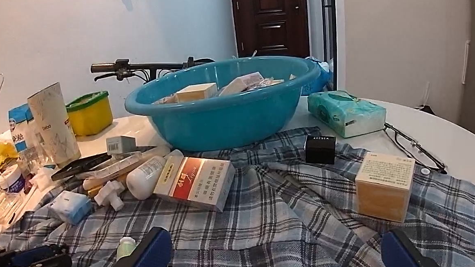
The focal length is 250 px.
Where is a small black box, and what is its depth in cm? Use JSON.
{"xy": [320, 148], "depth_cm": 31.9}
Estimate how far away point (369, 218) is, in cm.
23.2
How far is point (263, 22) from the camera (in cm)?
361.8
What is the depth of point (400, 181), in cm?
19.8
